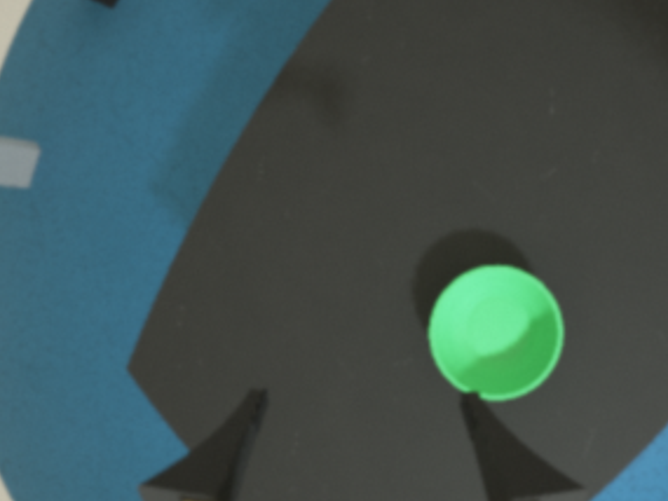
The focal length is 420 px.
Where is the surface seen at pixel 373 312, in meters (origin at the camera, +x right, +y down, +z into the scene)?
(0.040, 0.062, 0.407)

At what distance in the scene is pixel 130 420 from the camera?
1680 millimetres

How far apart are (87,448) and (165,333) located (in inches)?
80.77

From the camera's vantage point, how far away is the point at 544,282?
335 mm

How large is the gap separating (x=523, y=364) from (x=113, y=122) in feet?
6.671

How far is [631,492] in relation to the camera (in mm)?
797

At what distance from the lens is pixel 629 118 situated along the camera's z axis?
0.301 metres

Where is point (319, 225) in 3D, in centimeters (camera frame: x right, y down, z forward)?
(-1.5, -2.6, 43.6)

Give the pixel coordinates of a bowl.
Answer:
[495, 333]

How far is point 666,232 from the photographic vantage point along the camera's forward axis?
0.934 ft

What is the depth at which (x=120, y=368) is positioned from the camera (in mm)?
1699

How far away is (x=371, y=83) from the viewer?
415 mm

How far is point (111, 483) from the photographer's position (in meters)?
1.802
